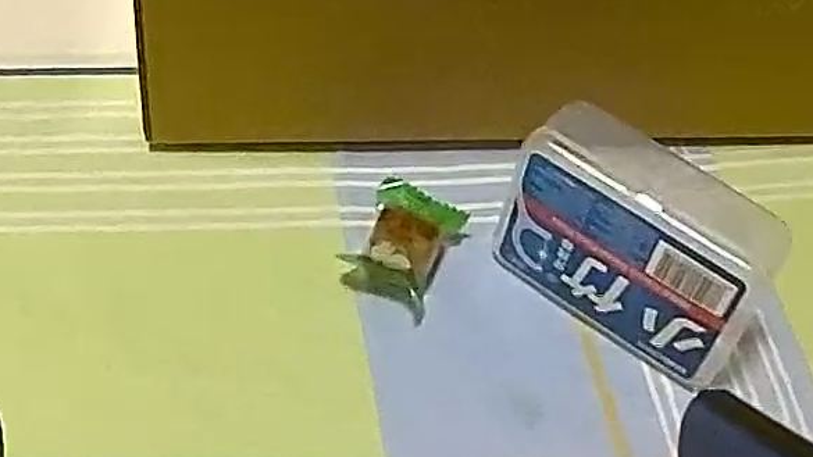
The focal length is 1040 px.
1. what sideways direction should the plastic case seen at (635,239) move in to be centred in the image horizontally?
left
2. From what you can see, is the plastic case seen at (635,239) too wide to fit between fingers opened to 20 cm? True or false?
false
